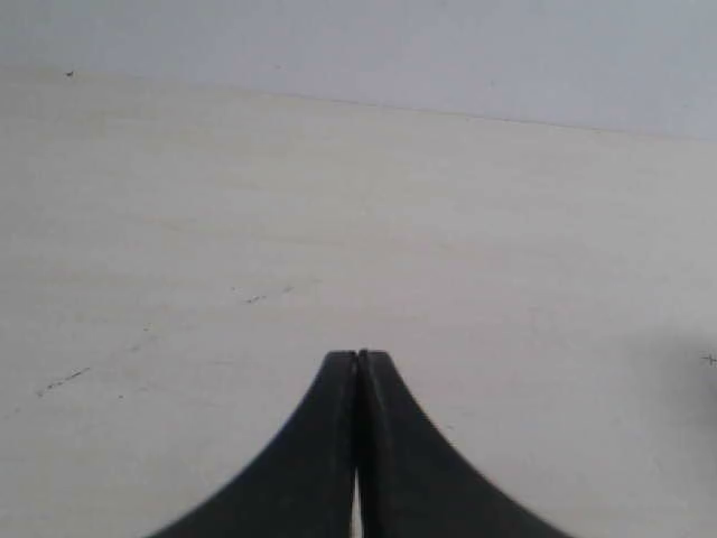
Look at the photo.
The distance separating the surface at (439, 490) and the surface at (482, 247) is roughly 15.8 inches.
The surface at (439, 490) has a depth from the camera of 2.7 inches.
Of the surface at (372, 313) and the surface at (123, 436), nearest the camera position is the surface at (123, 436).
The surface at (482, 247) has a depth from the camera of 18.0 inches.
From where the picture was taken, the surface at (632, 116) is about 27.1 inches away.
